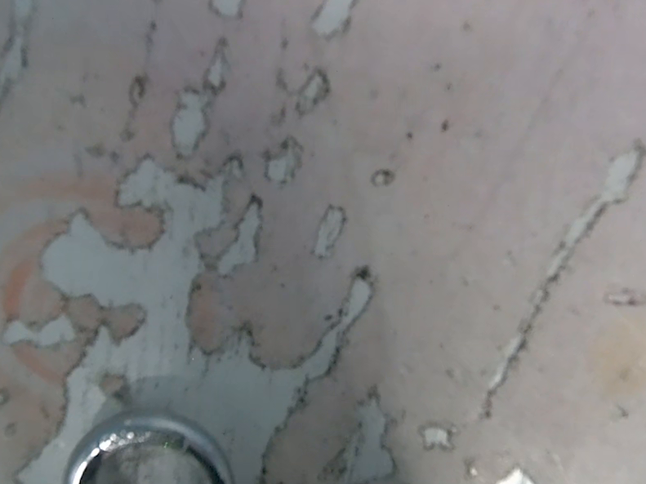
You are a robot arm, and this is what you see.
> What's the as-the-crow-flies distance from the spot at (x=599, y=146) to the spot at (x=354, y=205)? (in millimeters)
35
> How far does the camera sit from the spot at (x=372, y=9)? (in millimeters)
76
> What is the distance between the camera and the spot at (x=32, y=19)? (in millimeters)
76
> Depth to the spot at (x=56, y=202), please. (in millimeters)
80
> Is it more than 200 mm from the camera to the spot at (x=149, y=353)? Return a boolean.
False
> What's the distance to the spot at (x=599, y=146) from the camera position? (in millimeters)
80
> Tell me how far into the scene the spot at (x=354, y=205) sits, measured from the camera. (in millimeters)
81
